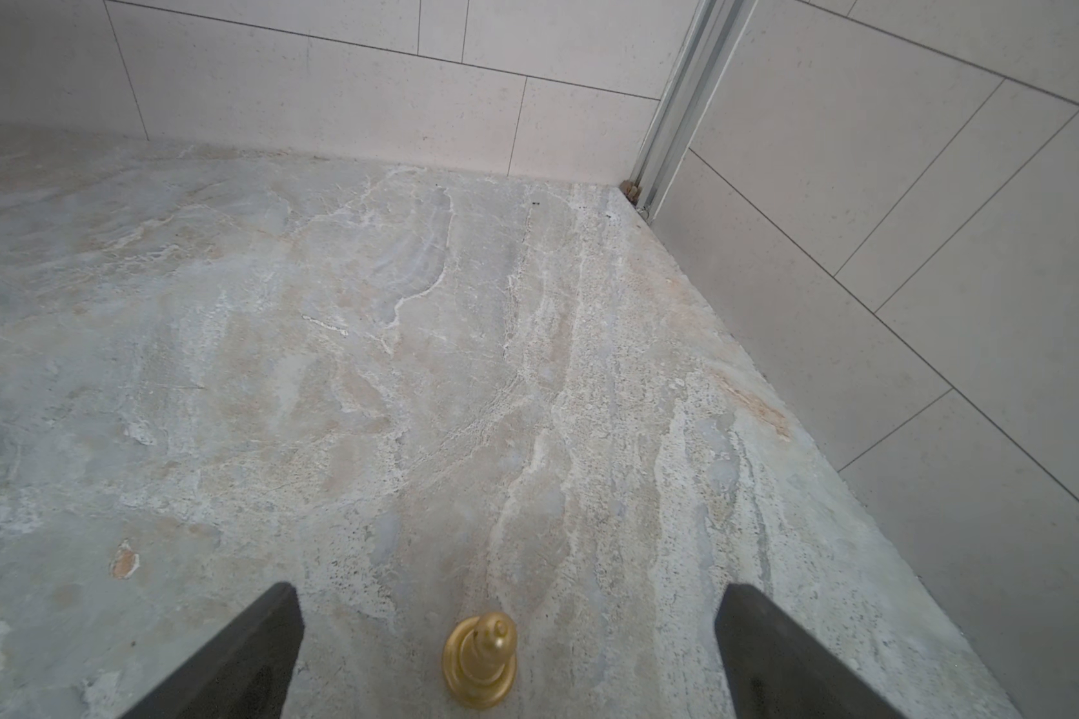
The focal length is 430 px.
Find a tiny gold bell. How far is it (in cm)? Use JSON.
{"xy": [481, 647], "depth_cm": 13.6}
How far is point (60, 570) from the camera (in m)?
0.148
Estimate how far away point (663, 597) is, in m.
0.185
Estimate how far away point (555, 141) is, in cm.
44.0
